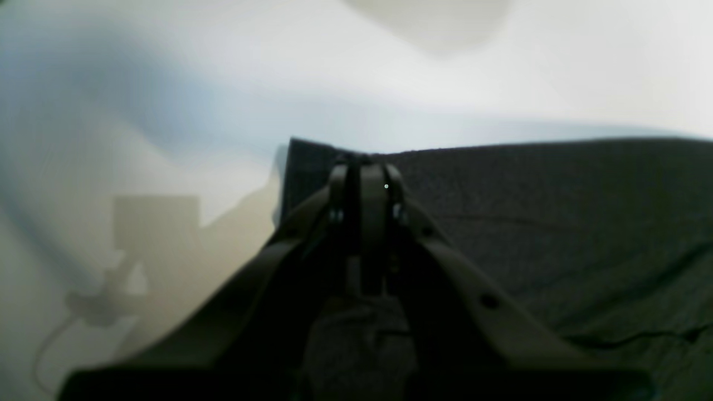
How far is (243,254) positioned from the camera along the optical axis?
0.683 ft

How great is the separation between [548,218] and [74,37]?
32.9cm

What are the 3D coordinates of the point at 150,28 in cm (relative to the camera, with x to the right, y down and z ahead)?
(-13.5, -11.2, 19.1)

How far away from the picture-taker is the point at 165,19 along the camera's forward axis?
19.1 centimetres

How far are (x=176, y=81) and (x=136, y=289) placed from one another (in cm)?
14.3

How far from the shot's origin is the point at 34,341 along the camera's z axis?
0.667 ft

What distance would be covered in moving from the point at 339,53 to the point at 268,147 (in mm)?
78

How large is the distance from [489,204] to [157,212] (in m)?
0.221

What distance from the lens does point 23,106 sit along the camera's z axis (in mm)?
191

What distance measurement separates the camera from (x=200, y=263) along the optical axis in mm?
207

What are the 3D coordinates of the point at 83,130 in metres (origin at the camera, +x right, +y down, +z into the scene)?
(-0.182, -0.048, 0.195)

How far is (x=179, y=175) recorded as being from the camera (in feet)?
0.659

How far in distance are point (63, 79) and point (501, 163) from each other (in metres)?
0.288

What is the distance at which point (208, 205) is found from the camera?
20.4cm

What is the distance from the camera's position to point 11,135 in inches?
7.57

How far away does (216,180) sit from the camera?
0.203 metres

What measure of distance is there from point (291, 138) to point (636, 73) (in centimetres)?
24.7

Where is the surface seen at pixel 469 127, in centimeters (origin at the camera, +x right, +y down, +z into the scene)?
(7.3, -5.2, 20.6)
